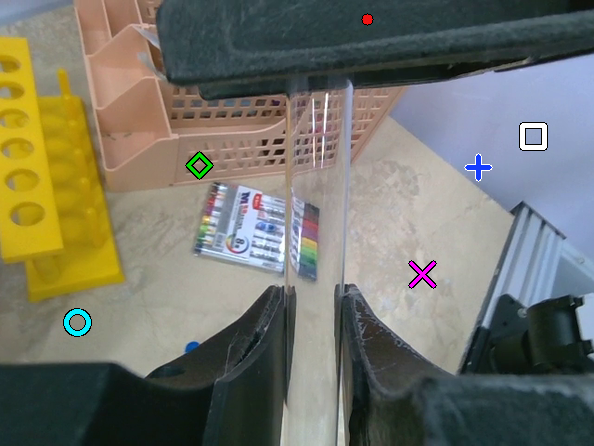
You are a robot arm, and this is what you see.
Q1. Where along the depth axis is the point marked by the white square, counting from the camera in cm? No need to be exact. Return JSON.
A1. {"result_cm": 58}

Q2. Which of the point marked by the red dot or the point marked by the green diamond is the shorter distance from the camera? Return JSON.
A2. {"result": "point marked by the red dot"}

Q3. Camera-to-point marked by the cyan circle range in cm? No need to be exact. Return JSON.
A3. {"result_cm": 39}

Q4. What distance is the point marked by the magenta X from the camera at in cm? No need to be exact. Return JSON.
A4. {"result_cm": 53}

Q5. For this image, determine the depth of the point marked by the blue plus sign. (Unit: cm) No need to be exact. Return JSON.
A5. {"result_cm": 67}

